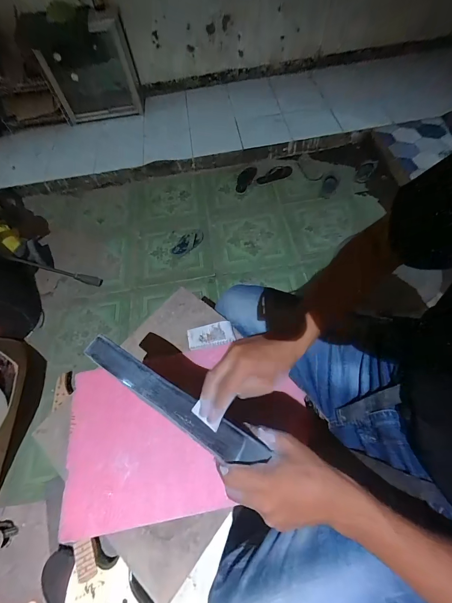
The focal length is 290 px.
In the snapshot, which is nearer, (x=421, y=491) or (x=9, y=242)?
(x=421, y=491)

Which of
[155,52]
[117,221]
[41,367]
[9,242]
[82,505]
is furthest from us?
[155,52]

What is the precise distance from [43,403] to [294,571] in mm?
1027

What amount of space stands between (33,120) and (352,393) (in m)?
2.307

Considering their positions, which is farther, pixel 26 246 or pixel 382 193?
pixel 382 193

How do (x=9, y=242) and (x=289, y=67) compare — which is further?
(x=289, y=67)

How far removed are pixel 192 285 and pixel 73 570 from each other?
3.280ft

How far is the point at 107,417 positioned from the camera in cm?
65.2

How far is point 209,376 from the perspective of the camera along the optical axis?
1.193 ft

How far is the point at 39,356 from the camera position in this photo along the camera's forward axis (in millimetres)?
1179

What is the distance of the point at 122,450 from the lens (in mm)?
624

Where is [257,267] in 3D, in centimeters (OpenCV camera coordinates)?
(14.6, -15.6, 132.4)

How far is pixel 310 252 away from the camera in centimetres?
134.7

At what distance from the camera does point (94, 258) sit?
55.90 inches

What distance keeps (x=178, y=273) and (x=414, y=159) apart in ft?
4.601

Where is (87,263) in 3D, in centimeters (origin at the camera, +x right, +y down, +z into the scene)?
(-68.6, -18.9, 140.9)

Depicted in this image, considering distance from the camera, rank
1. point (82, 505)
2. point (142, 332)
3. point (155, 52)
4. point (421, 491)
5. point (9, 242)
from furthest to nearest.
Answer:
point (155, 52)
point (9, 242)
point (142, 332)
point (82, 505)
point (421, 491)

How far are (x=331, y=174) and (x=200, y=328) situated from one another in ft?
4.281

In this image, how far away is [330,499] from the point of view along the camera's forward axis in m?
0.309

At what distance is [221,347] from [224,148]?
6.216ft

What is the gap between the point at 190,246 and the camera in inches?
55.60

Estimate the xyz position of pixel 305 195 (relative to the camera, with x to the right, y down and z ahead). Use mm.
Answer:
(429, -574, 1541)

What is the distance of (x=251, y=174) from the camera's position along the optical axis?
1573mm
